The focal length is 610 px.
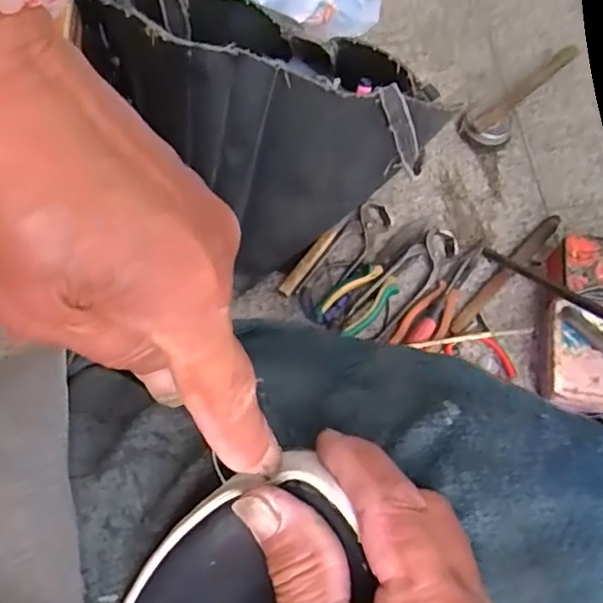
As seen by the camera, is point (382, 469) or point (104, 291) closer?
point (104, 291)

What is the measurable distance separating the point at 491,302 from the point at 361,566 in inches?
24.28

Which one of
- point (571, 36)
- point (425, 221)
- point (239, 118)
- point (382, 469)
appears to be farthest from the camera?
point (571, 36)

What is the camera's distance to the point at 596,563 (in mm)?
217

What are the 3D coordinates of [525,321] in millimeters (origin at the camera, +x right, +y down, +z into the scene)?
(278, 25, 759)

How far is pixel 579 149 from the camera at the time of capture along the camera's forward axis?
84.4 cm

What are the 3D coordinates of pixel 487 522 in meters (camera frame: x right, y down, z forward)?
(0.069, 0.082, 0.226)

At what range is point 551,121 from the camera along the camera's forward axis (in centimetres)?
85.7

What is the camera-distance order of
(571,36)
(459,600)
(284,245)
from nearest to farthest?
(459,600) < (284,245) < (571,36)

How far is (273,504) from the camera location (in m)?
0.19

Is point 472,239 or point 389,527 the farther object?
point 472,239

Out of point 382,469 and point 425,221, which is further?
point 425,221

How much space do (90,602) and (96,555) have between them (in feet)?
0.06

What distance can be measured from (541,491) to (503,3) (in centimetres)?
92.7

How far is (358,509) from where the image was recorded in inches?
7.49

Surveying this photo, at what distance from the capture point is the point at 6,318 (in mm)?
155

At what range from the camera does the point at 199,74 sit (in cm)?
58.8

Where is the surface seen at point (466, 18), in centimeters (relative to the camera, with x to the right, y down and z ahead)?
(25.3, -43.5, 93.8)

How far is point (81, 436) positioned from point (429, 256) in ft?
1.92

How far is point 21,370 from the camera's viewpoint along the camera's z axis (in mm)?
276

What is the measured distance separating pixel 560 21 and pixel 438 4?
18.5 centimetres

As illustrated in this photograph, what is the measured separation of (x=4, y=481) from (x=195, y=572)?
89 millimetres

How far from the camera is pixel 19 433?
0.832 ft
